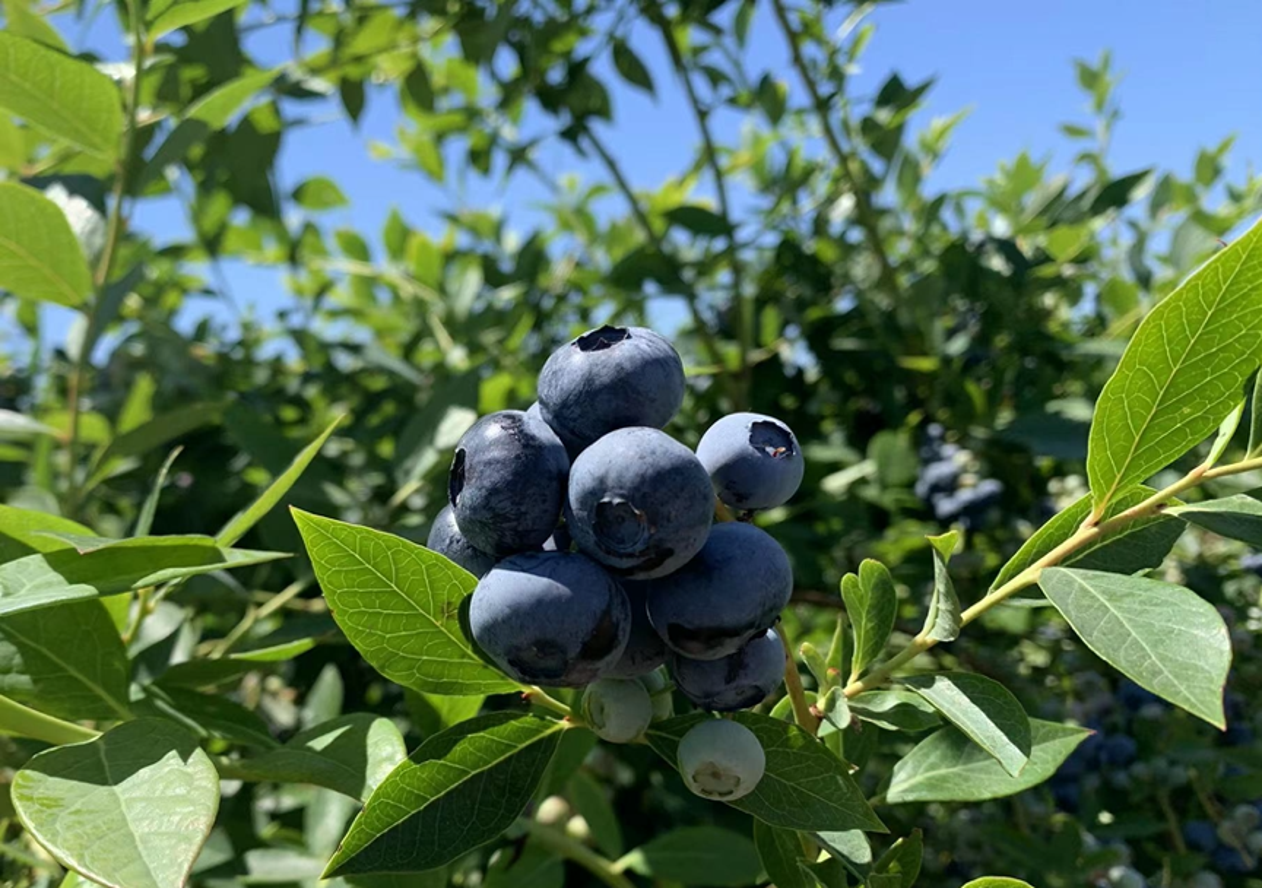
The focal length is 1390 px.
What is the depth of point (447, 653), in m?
0.168
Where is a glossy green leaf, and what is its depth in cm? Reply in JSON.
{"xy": [788, 777], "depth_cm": 16.1}
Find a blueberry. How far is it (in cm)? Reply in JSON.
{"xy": [551, 618], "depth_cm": 14.9}
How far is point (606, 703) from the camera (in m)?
0.163
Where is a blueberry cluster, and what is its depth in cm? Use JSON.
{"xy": [624, 536], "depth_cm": 15.0}
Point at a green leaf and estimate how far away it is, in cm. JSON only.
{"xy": [450, 795], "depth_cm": 16.3}
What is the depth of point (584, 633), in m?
0.150
